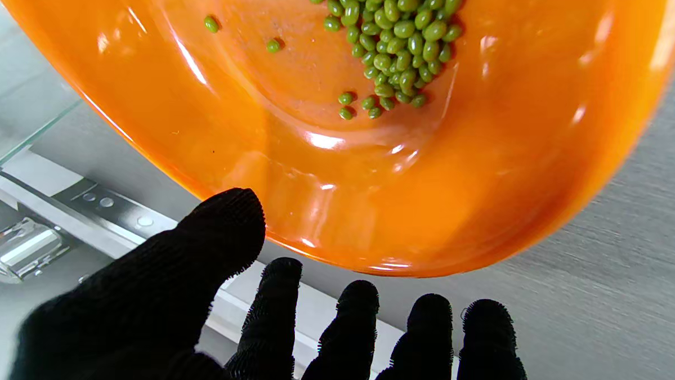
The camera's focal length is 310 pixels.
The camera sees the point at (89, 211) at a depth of 49.1 cm.
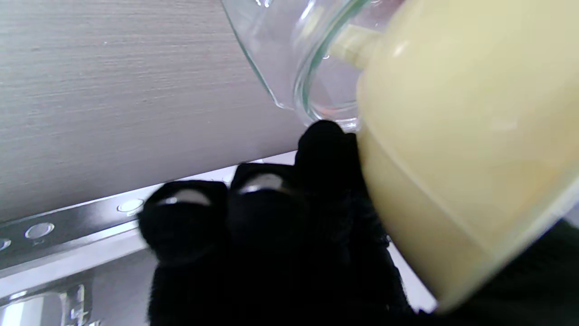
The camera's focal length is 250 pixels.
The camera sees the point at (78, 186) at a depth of 30.9 cm.
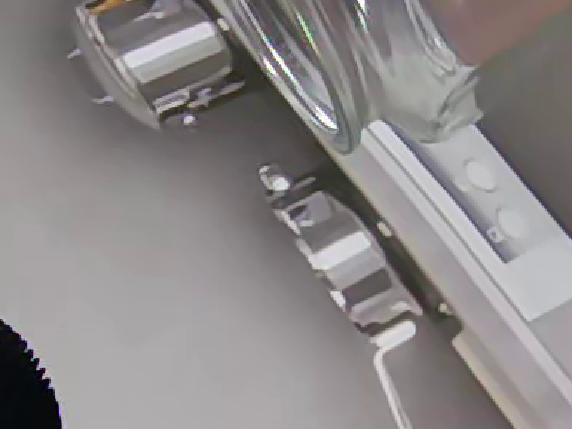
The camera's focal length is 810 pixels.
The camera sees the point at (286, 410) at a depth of 47.5 cm.
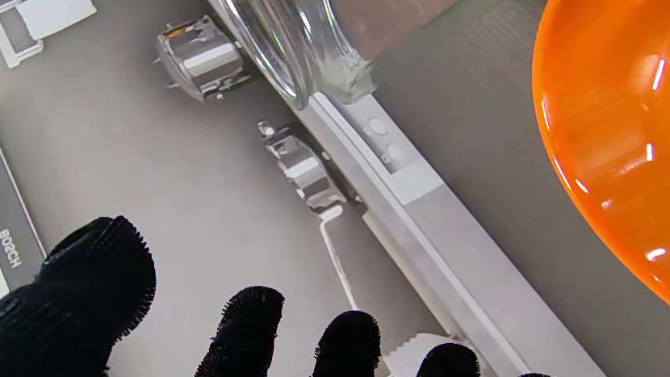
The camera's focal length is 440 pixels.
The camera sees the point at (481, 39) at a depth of 33.1 cm.
